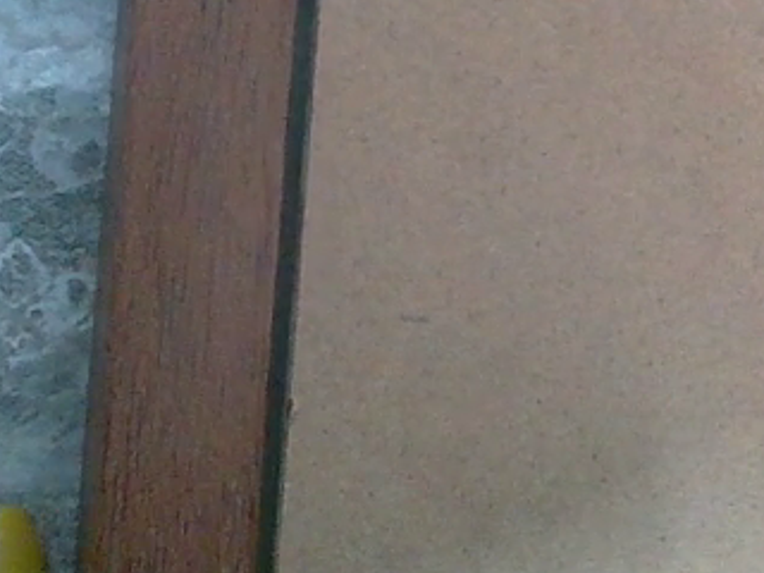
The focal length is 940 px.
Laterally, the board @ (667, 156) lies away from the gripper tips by 0.030 m right.
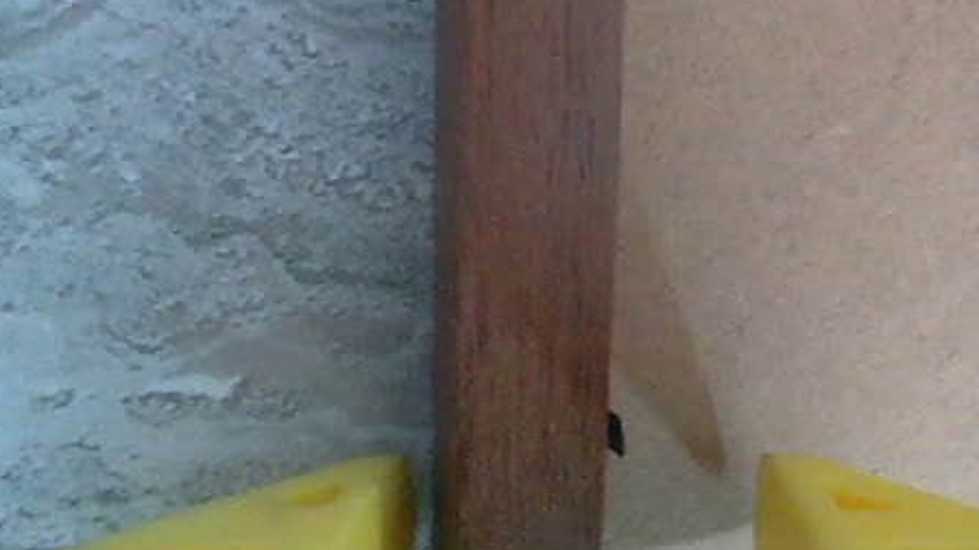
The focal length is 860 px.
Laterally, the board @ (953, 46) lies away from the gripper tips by 0.045 m right.
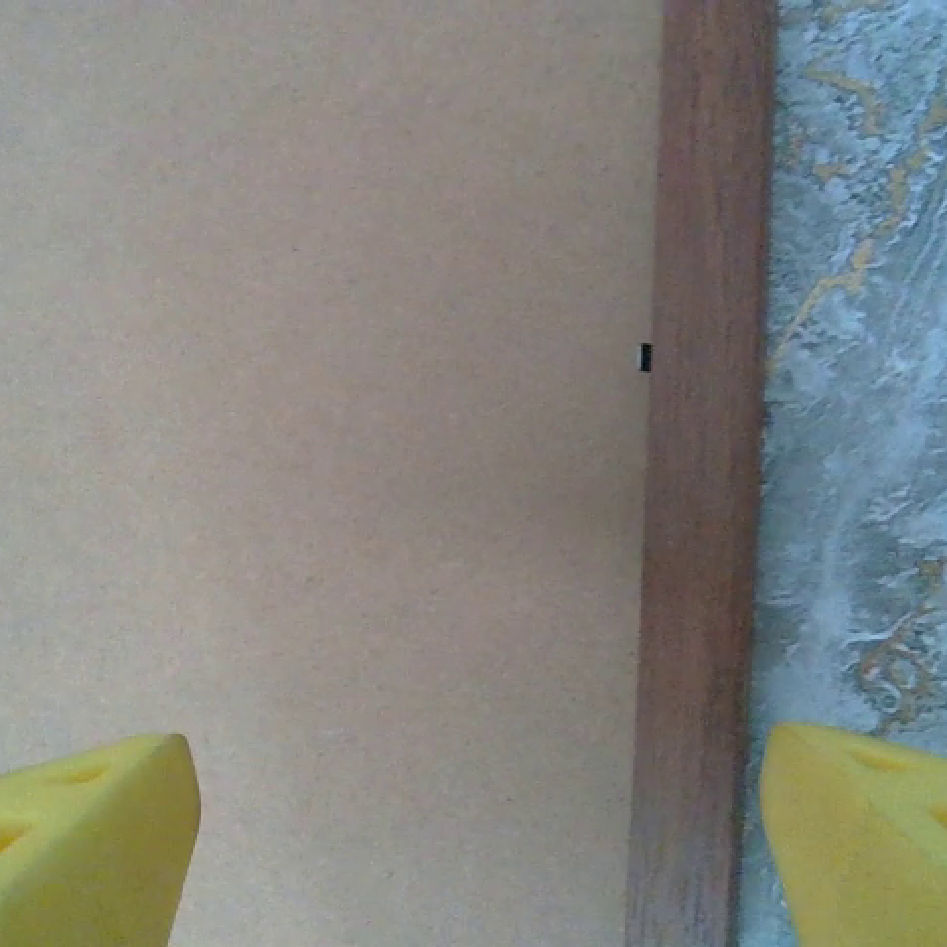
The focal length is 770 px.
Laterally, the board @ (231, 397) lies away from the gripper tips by 0.049 m left.
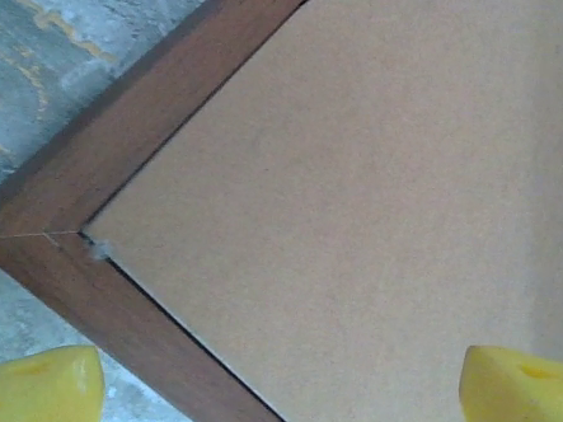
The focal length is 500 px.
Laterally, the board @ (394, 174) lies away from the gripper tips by 0.042 m right.
